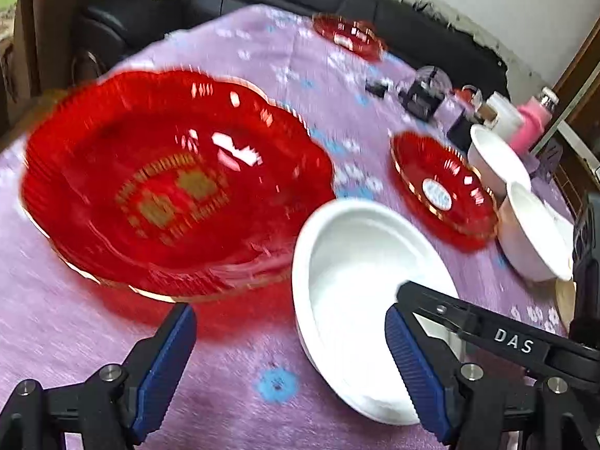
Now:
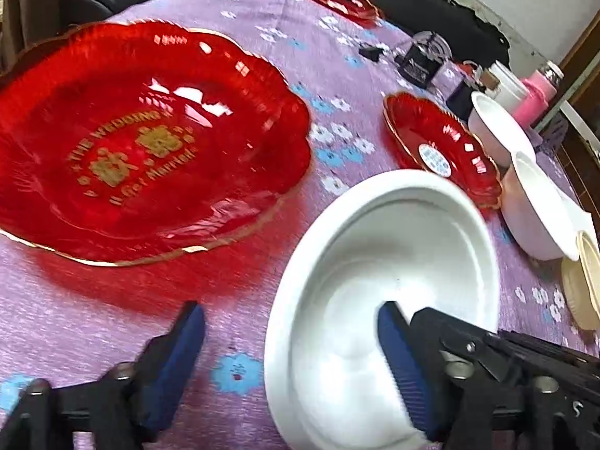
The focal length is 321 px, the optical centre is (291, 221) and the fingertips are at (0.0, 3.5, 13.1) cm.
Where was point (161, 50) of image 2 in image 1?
[192, 98]
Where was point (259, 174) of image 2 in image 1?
[289, 218]
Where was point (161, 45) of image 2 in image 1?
[193, 93]
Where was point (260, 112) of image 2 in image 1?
[286, 159]
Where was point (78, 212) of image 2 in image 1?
[131, 249]
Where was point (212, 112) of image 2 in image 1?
[242, 159]
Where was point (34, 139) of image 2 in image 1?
[81, 178]
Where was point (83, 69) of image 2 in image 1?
[120, 112]
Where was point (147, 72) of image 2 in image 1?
[179, 117]
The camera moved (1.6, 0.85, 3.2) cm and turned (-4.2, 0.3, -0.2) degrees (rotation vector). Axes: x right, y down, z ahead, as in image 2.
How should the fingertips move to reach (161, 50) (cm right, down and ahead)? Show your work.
Same point in image 1: (192, 98)
Lens distortion: too large to triangulate
Depth ≈ 20.5 cm
Right of the camera ≈ -9.9 cm
Down from the camera ≈ -13.1 cm
Offset = (right, down, depth) - fingertips = (-9.9, -13.1, 20.5) - (0.0, 3.5, 13.1) = (-9.9, -16.6, 7.4) cm
Between the fingers? no
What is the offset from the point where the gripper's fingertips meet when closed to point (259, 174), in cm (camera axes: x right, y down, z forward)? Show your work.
Same point in image 1: (289, 218)
Lens distortion: small
With the camera's turn undone = (289, 218) rotated by (4.2, -0.3, 0.2) degrees = (287, 194)
Disparity in x = 287 - 259 = 28 px
Pixels from centre = 287 - 291 = -4 px
Depth = (focal length · move right - pixels from centre · move ahead) / disparity = (321 · 1.6 - (-4) · 3.2) / 28 = (513.6 - (-12.8)) / 28 = 526.4 / 28 = 18.8 cm
Right of the camera = (x - centre x) · depth / focal length = (259 - 291) · 18.8 / 321 = -1.9 cm
Down from the camera = (y - centre y) · depth / focal length = (174 - 221) · 18.8 / 321 = -2.8 cm
Offset = (right, down, depth) - fingertips = (-1.9, -2.8, 18.8) - (0.0, 3.5, 13.1) = (-1.9, -6.3, 5.7) cm
Between the fingers? no
